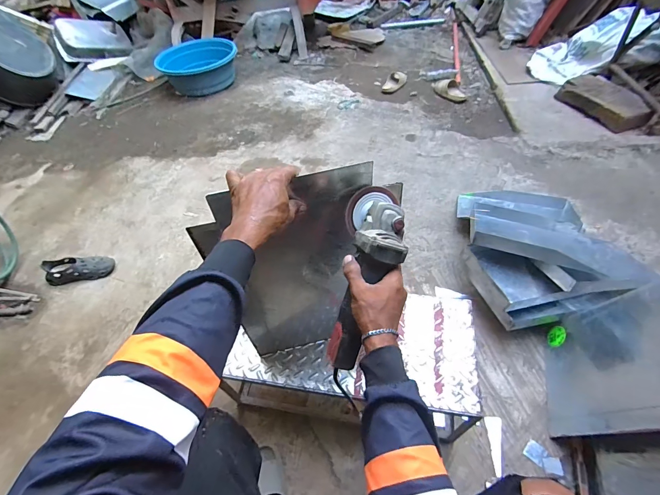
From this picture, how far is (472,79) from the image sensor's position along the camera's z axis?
2.36m

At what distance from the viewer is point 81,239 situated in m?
1.64

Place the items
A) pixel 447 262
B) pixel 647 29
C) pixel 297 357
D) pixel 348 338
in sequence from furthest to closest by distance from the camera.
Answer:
pixel 647 29 → pixel 447 262 → pixel 297 357 → pixel 348 338

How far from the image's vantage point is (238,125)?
225.4cm

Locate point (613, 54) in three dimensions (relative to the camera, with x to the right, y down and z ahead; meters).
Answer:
(1.698, -1.154, 1.953)

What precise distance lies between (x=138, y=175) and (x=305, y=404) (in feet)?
5.66

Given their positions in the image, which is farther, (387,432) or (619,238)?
(619,238)

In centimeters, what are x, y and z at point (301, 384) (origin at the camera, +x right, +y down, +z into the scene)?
(-6.8, 33.5, 77.4)

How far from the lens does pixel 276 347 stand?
2.725ft

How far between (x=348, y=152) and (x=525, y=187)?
950 mm

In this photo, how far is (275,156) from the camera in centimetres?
192.1

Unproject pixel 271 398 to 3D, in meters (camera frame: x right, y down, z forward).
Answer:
(-0.188, 0.488, 1.025)

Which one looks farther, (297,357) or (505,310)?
(505,310)

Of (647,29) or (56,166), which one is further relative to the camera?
(56,166)

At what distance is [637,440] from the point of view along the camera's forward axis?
0.79 metres

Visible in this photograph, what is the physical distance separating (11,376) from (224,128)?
68.74 inches

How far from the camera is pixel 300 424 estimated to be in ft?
3.26

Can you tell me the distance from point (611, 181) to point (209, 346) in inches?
79.85

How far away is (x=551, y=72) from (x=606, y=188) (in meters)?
1.05

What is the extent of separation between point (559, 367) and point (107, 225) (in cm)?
207.7

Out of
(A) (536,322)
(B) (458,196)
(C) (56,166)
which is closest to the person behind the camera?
(A) (536,322)

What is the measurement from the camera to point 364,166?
0.50m

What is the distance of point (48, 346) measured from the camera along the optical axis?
1224mm
